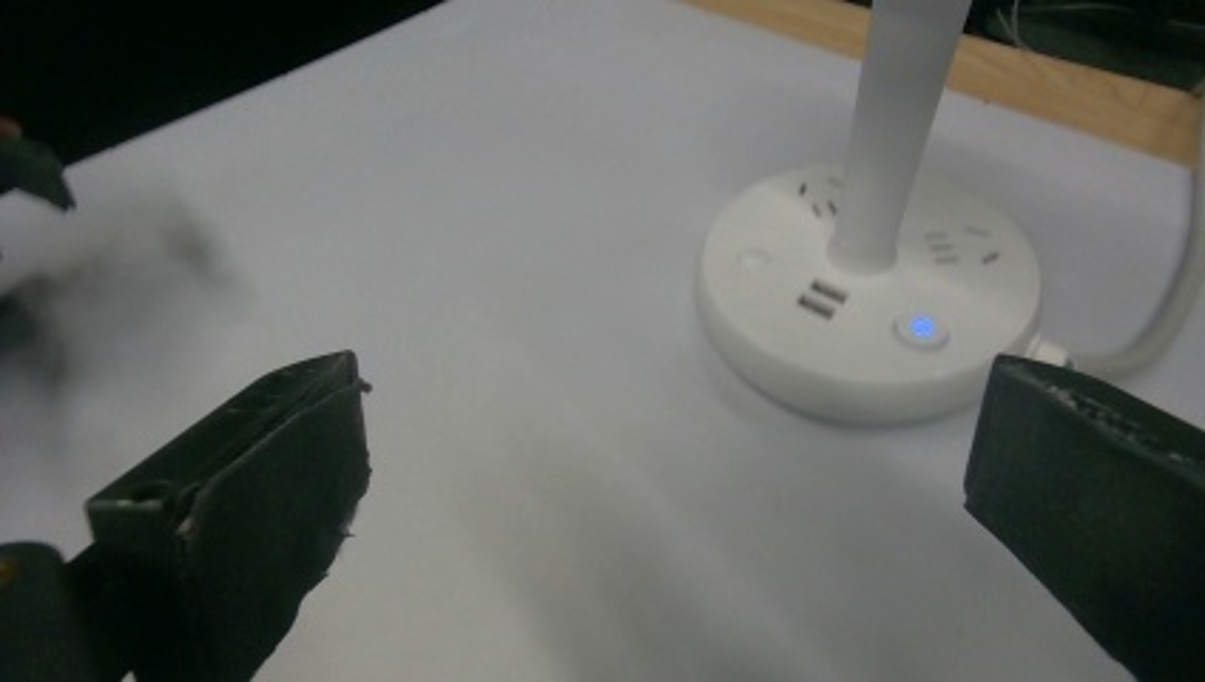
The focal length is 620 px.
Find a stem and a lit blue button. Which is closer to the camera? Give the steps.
Stem: at (893, 129), depth ≈ 17.7 cm
Lit blue button: at (922, 325), depth ≈ 19.9 cm
Compare the depths: 17.7 < 19.9
Closer: stem
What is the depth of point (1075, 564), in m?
0.070
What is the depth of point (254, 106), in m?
0.434
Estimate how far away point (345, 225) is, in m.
0.331
